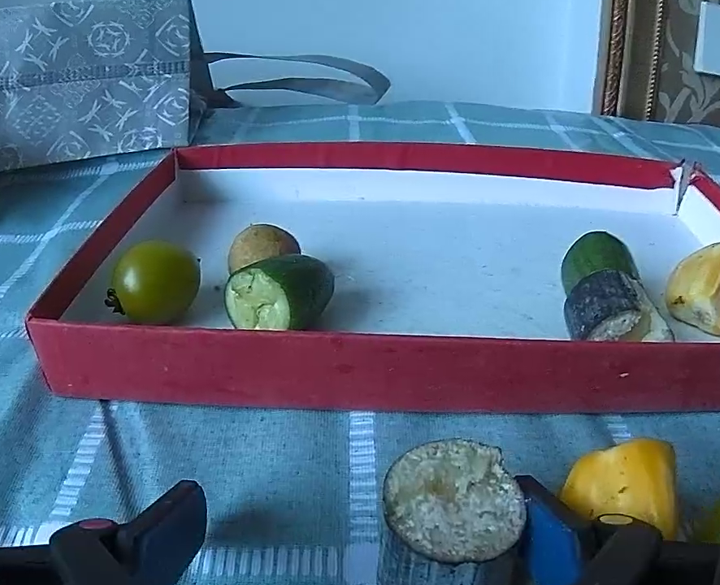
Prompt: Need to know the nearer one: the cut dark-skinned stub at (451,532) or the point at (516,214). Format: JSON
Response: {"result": "cut dark-skinned stub at (451,532)"}

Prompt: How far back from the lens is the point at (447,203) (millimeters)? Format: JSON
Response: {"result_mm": 346}

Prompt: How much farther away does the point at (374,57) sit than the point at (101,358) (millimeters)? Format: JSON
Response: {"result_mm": 506}

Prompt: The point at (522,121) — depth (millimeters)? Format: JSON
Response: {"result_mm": 532}

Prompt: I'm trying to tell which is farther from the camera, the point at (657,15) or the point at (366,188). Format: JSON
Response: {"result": "point at (657,15)"}

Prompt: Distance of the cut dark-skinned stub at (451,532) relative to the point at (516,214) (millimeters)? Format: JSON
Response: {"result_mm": 241}

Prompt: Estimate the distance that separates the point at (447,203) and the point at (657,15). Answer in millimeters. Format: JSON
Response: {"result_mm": 463}

